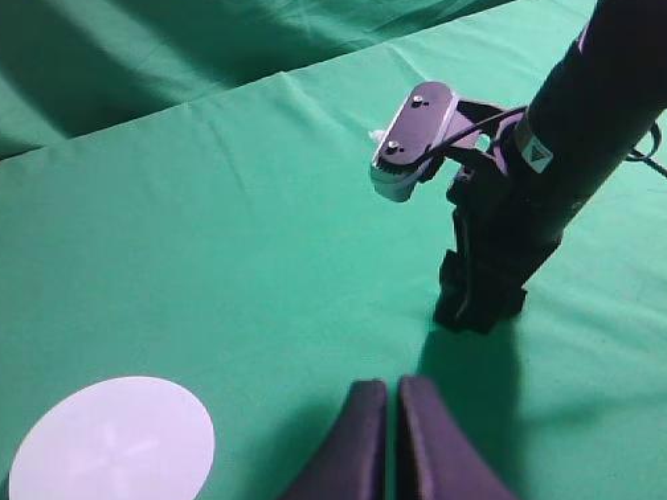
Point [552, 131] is 6.9 inches above the table.
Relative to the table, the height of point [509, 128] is 6.2 inches.
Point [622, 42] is 8.8 inches above the table.
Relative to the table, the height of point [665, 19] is 9.3 inches.
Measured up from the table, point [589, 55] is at 8.5 inches.
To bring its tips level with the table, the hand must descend 9.8 inches.
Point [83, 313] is 0.0 inches above the table.
